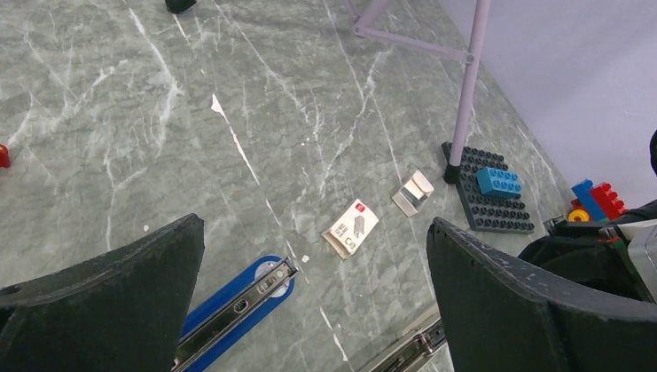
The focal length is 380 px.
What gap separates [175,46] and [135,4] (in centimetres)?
5.6

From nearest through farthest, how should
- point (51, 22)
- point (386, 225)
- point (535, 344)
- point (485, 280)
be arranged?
point (535, 344) < point (485, 280) < point (51, 22) < point (386, 225)

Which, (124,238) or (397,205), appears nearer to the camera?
(124,238)

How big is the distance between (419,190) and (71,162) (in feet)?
1.10

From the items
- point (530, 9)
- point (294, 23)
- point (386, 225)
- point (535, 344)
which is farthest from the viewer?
point (530, 9)

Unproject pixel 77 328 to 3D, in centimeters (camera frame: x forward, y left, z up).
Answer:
(7.6, 5.0, -2.8)

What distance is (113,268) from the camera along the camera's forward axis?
91 mm

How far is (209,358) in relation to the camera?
25.1cm

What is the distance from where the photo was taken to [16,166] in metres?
0.25

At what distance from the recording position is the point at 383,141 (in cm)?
46.5

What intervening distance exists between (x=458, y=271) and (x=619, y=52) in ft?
2.38

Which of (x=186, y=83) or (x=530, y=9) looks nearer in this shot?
(x=186, y=83)

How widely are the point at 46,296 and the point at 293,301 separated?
24.6 cm

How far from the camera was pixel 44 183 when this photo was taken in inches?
9.92

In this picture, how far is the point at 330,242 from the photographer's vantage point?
0.35 meters

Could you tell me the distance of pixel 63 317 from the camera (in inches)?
2.81

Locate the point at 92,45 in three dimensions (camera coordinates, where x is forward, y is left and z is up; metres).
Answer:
(0.318, 0.199, 0.118)

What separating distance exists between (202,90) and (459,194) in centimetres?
33.5

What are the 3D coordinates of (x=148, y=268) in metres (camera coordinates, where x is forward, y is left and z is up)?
(0.104, 0.049, -0.022)

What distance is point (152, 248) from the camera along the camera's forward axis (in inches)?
4.22

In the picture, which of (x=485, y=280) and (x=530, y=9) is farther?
(x=530, y=9)

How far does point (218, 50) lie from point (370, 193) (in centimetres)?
21.8

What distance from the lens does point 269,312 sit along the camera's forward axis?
0.29 m
